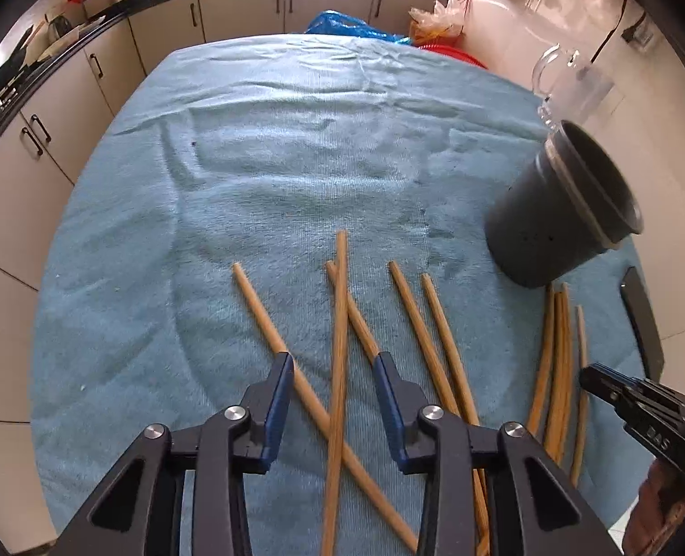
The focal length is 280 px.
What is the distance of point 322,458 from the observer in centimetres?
11.9

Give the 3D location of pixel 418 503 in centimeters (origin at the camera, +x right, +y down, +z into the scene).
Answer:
(4.4, 12.5, 11.3)

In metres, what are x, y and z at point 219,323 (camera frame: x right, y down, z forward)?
(-0.066, 0.024, 0.137)

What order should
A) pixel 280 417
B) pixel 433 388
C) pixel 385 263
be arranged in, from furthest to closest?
pixel 385 263
pixel 433 388
pixel 280 417

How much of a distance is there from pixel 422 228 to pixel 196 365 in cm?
16.0

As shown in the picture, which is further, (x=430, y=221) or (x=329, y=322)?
(x=430, y=221)

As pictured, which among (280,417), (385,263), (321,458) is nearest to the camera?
(280,417)

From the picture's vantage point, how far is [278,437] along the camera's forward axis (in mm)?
74

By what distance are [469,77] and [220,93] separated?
346 mm

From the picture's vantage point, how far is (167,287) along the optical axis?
0.139 metres

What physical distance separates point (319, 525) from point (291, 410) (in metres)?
0.070

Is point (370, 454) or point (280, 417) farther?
point (370, 454)

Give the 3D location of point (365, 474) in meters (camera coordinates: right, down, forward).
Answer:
(0.012, 0.099, 0.114)

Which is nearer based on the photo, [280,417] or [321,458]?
[280,417]

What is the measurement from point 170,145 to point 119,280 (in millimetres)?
122

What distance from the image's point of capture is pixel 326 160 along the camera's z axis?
0.620 feet

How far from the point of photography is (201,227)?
6.15 inches

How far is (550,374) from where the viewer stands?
151mm

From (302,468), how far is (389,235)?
143 mm

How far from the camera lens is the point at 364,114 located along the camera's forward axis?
21.8 cm

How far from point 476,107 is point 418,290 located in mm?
266

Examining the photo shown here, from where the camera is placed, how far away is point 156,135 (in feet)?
0.606

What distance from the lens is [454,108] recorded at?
0.249 meters
